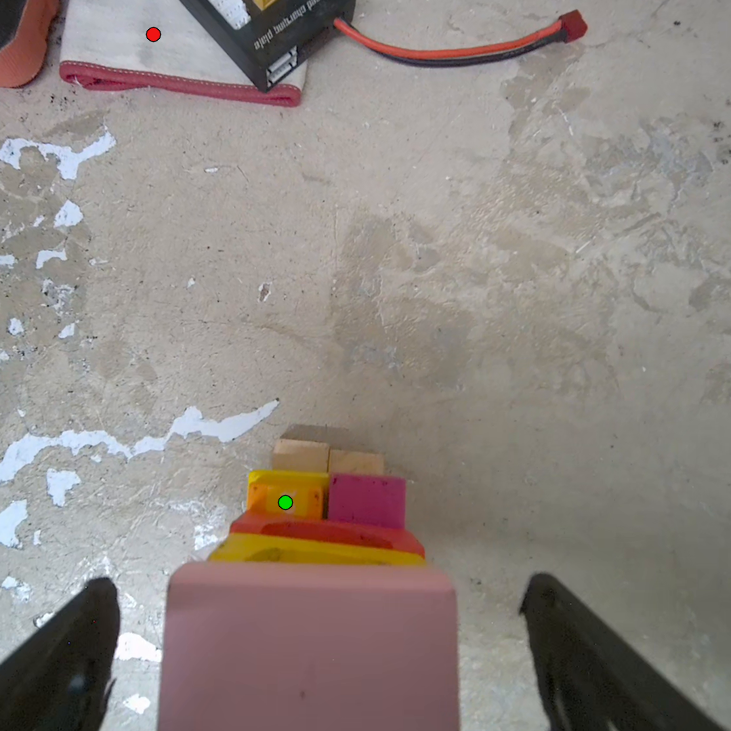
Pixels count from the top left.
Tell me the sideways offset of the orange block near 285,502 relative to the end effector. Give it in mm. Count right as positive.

-10

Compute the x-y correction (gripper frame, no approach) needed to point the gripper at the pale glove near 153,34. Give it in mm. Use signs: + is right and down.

(-86, -123)

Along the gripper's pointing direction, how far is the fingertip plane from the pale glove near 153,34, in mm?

226

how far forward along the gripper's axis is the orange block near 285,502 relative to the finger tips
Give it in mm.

63

